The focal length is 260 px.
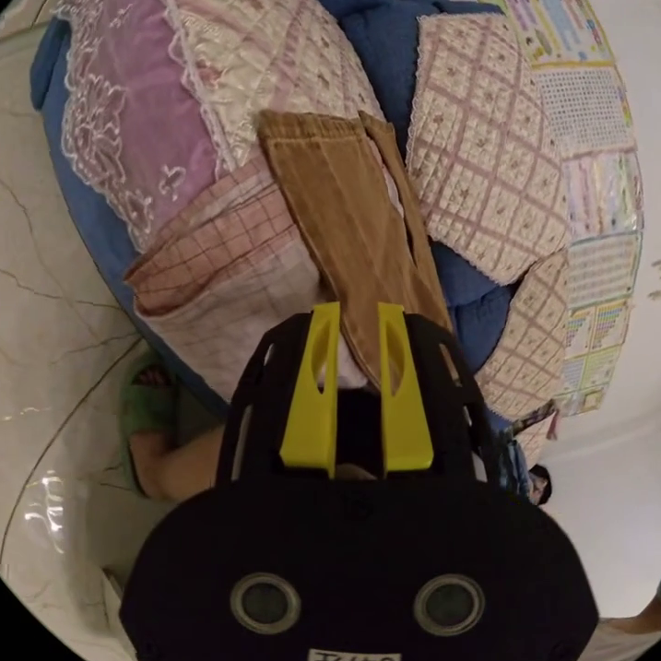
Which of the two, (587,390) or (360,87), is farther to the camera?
(587,390)

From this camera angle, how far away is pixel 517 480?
48.98 inches

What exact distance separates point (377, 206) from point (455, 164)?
0.729 m

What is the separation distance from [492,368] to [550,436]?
203.1cm

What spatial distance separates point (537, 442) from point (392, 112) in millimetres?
3232

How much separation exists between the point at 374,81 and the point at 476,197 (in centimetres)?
69.8

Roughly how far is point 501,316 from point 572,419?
9.365 ft

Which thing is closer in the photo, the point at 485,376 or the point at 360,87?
the point at 360,87

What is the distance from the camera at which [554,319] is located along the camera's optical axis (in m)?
1.350

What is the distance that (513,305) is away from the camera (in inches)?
52.63

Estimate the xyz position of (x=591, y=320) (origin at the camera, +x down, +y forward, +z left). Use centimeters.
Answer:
(-3.2, 167.5, -245.2)

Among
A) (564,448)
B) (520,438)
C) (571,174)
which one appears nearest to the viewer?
(571,174)

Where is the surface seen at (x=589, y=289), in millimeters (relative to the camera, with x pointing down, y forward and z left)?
(-303, 1536, -2253)

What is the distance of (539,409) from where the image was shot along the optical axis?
2.038m

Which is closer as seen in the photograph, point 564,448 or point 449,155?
point 449,155

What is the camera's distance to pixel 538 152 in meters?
0.824

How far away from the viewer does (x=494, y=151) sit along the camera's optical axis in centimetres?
85.1

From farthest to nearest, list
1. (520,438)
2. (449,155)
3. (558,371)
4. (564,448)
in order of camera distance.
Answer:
(564,448), (520,438), (558,371), (449,155)

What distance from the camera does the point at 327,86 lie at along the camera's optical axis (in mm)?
435

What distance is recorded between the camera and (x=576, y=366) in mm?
2035

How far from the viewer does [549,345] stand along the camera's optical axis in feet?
4.768

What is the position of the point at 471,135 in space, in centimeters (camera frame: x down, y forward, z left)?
(-84.1, 82.1, -59.6)

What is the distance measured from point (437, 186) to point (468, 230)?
10.44 inches
